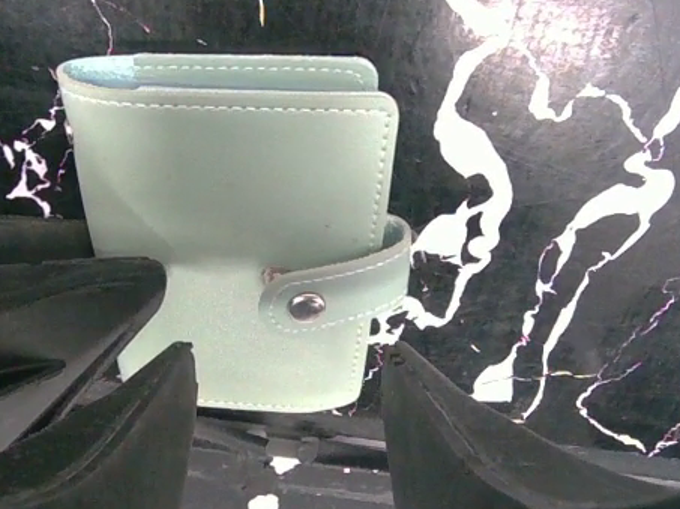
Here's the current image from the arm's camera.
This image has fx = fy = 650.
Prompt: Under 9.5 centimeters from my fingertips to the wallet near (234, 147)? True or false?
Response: True

